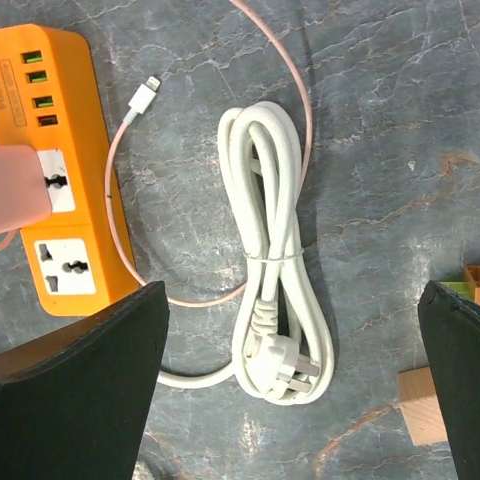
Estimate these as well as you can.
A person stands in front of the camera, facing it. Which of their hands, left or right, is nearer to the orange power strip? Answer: right
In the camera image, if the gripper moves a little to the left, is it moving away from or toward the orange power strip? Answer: toward
